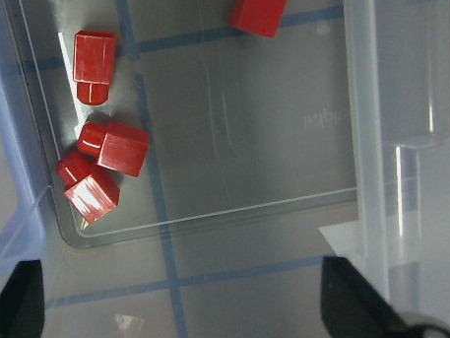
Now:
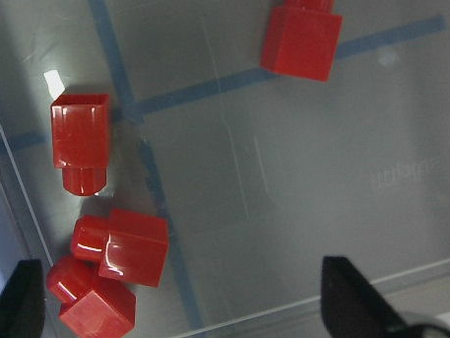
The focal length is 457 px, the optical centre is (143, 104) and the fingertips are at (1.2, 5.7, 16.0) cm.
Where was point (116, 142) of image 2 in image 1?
[117, 71]
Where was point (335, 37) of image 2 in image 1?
[282, 7]
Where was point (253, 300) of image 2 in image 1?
[208, 202]
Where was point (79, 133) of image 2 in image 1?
[93, 57]
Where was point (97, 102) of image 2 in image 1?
[108, 37]
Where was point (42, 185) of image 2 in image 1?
[59, 98]
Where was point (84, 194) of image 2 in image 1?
[91, 104]
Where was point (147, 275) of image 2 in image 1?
[130, 167]
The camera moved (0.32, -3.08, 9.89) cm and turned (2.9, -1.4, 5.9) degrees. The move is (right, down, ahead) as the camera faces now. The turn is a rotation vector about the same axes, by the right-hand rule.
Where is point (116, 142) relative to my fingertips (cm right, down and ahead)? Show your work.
In image 1: (117, 71)
Lens distortion: small
With the camera's turn undone = (117, 71) rotated by (-2.9, 1.4, -5.9) degrees = (126, 96)
Disparity in y = 96 - 142 = -46 px
Pixels from centre = 96 - 104 = -8 px
Depth = (focal length · move down - pixels from centre · move ahead) / disparity = (457 · (-3.08) - (-8) · 9.89) / (-46) = (-1407.56 - (-79.12)) / (-46) = -1328.44 / (-46) = 28.9 cm
Right of the camera = (x - centre x) · depth / focal length = (116 - 143) · 28.9 / 457 = -1.7 cm
Down from the camera = (y - centre y) · depth / focal length = (142 - 104) · 28.9 / 457 = 2.4 cm
From the fingertips = (right, down, depth) - fingertips = (-1.7, 2.4, 28.9) - (1.2, 5.7, 16.0) = (-2.9, -3.3, 12.9) cm
Would closing now pinch that exact spot? no
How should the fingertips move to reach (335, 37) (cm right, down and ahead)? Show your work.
In image 1: (282, 7)
Lens distortion: small
With the camera's turn undone = (282, 7) rotated by (-2.9, 1.4, -5.9) degrees = (283, 16)
Disparity in x = 283 - 335 = -52 px
Pixels from centre = 283 - 143 = 140 px
Depth = (focal length · move right - pixels from centre · move ahead) / disparity = (457 · 0.32 - 140 · 9.89) / (-52) = (146.24 - 1384.6) / (-52) = -1238.36 / (-52) = 23.8 cm
Right of the camera = (x - centre x) · depth / focal length = (335 - 143) · 23.8 / 457 = 10.0 cm
Down from the camera = (y - centre y) · depth / focal length = (37 - 104) · 23.8 / 457 = -3.5 cm
From the fingertips = (right, down, depth) - fingertips = (10.0, -3.5, 23.8) - (1.2, 5.7, 16.0) = (8.8, -9.2, 7.8) cm
Would closing now pinch that exact spot? no
